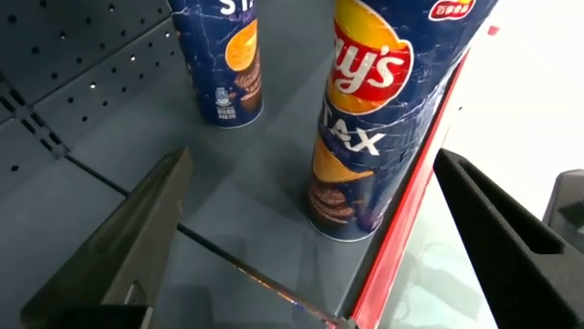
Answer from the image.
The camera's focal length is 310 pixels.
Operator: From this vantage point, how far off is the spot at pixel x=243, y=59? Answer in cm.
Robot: About 26.2 cm
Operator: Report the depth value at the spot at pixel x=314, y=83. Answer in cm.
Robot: About 35.8 cm
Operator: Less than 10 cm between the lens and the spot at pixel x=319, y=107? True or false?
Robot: False
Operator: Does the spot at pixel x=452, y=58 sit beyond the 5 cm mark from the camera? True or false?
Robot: True
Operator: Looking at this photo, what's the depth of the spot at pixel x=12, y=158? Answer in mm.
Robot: About 262 mm
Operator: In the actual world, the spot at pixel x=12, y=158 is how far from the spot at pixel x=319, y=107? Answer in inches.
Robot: About 10.9 in
